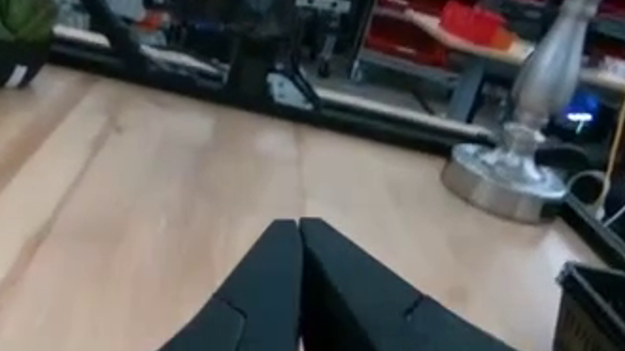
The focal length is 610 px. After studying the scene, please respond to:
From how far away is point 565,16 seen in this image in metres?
0.629

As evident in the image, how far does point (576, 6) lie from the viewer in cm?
62.2

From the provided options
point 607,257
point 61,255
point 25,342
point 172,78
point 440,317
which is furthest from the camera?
point 172,78

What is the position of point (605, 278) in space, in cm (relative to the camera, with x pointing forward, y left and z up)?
(43.7, -19.1, -6.7)

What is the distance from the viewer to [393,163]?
72.3 centimetres

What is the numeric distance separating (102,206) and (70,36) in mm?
365

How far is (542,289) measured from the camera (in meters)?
0.539

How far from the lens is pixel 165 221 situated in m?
0.457

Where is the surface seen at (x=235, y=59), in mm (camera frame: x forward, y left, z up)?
(729, 95, 140)

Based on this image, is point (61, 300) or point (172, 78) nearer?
point (61, 300)

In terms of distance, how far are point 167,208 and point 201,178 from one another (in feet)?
0.239

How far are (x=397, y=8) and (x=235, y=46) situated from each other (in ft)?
10.871

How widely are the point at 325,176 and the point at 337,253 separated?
0.540m

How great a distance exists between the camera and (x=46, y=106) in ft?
1.926

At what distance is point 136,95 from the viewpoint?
688 mm

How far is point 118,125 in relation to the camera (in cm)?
59.5

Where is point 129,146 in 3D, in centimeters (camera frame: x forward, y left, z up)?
(55.6, 17.2, 2.7)

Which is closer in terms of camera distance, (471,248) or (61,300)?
(61,300)

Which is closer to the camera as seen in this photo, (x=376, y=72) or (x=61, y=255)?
(x=61, y=255)

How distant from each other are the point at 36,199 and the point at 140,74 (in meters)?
0.315

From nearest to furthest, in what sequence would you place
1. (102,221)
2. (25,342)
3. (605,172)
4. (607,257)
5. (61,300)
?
1. (25,342)
2. (61,300)
3. (102,221)
4. (607,257)
5. (605,172)

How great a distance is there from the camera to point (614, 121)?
138.97 inches

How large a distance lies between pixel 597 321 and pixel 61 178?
38.5 cm
